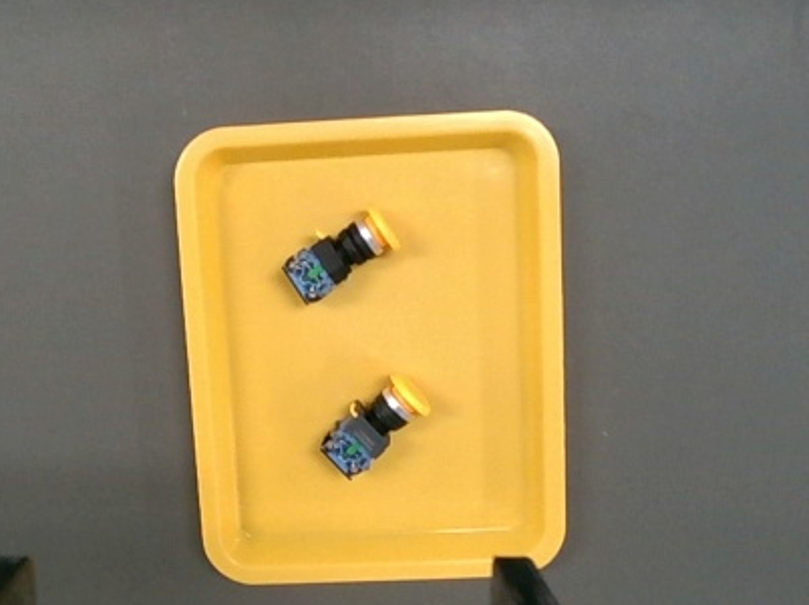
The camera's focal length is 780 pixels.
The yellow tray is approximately 26.4 centimeters in width.
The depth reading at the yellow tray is 57.5 centimeters.
